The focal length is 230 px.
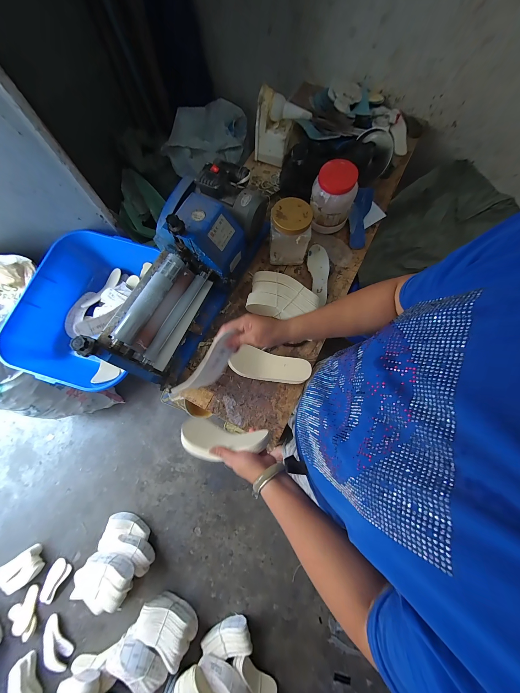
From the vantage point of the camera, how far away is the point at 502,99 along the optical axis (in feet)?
2.978

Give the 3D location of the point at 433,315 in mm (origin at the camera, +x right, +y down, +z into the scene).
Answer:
(161, -29, 218)

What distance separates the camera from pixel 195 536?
1.227 meters

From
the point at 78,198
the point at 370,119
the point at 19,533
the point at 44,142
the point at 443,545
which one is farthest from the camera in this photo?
the point at 19,533

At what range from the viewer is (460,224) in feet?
4.041

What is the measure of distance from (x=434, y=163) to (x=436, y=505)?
147.6 centimetres

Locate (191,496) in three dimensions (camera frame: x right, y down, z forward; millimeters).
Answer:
(-374, 816, 1275)

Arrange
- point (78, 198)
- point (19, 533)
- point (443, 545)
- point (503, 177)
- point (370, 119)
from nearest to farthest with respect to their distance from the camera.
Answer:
point (443, 545), point (78, 198), point (370, 119), point (503, 177), point (19, 533)

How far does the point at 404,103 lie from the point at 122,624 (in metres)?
2.638

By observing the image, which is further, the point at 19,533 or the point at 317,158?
the point at 19,533

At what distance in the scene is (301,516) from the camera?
36.9cm

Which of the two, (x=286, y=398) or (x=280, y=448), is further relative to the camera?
(x=280, y=448)

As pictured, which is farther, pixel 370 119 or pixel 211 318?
pixel 370 119

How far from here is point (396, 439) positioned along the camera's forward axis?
0.664 ft

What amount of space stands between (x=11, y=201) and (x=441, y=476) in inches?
53.96

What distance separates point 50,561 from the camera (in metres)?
1.210

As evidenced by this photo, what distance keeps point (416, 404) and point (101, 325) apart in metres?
0.959

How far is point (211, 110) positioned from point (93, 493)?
2.139m

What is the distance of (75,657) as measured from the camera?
109.4 cm

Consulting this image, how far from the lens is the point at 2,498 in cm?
128.4

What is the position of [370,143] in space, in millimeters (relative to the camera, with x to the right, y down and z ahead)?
(385, -706, 813)

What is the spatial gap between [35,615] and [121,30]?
2868 millimetres

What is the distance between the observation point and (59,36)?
1.033 m
